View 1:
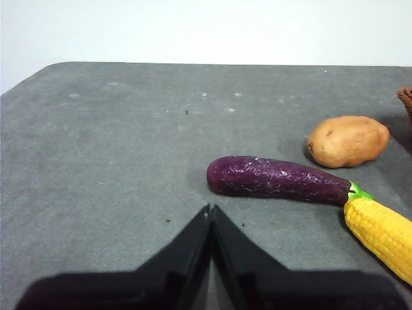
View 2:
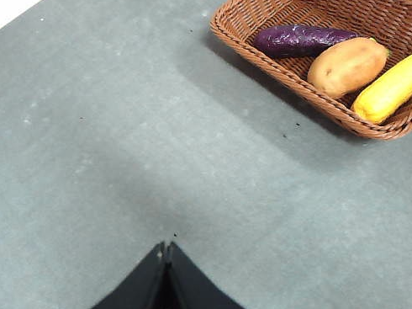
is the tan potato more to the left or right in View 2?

right

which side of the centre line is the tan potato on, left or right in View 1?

right

